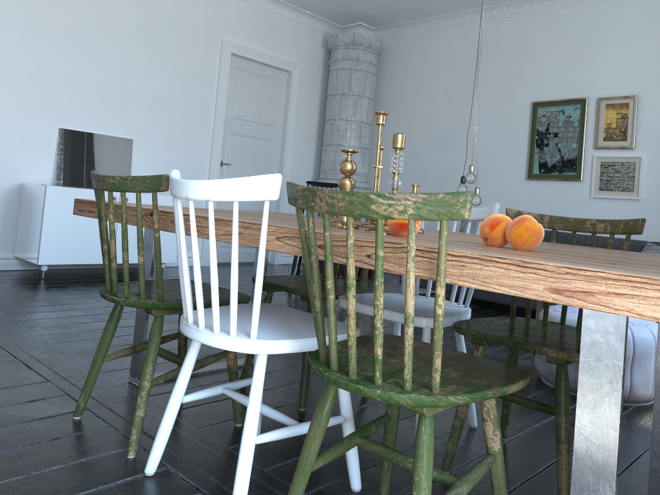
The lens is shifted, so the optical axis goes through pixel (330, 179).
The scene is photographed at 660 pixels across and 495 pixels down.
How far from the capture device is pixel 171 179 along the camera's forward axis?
1.48 meters

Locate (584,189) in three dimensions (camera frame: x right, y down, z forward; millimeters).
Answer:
(2459, 96, 5490)

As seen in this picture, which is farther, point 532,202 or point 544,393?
point 532,202

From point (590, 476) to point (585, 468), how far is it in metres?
0.01

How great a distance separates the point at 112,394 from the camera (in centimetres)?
211

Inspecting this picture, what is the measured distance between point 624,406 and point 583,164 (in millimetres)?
3387

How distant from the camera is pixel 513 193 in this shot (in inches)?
235

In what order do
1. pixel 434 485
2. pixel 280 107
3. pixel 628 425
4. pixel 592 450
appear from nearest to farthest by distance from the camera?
pixel 592 450, pixel 434 485, pixel 628 425, pixel 280 107

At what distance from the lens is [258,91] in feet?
21.9

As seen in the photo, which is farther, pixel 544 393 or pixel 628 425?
pixel 544 393

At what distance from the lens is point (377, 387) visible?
1080 mm

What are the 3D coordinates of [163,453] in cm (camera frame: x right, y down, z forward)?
(-49, 81, 169)

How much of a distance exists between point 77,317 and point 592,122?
15.6 ft

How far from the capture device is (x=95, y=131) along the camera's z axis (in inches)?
205

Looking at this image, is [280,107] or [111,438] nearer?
[111,438]

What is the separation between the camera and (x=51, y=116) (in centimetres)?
493

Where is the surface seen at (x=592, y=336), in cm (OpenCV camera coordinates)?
(51, 31, 111)

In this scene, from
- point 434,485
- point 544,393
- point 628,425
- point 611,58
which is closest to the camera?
point 434,485

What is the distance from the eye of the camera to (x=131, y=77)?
5.45 metres

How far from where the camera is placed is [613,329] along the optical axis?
108 centimetres

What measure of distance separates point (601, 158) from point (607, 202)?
420 mm

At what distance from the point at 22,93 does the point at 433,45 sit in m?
4.44

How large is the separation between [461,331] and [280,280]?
0.92m
